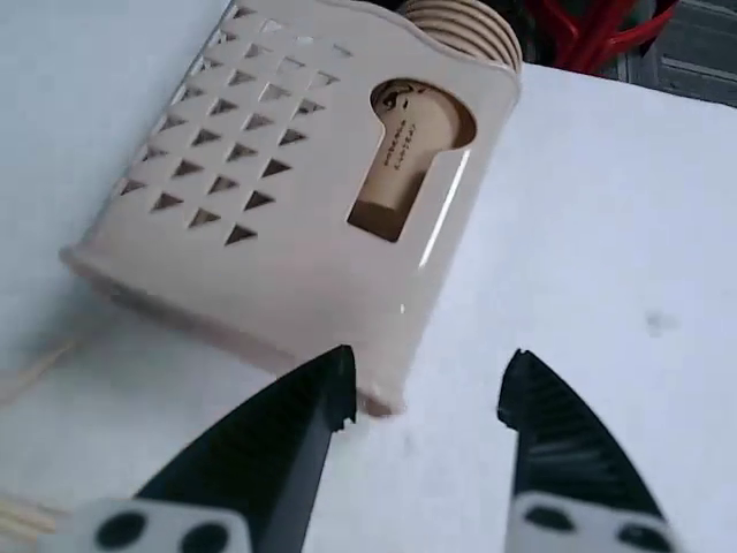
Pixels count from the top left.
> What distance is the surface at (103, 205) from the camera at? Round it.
Around 27 cm.
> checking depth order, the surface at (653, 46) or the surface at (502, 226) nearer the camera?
The surface at (502, 226).
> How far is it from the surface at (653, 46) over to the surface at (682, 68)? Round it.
Around 9 cm.
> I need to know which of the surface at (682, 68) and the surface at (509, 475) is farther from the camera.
The surface at (682, 68).
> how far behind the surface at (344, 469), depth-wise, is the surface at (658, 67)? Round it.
Around 106 cm.
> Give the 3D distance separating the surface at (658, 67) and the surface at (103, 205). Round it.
Around 143 cm.
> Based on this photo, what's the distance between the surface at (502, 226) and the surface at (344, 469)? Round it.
Around 16 cm.
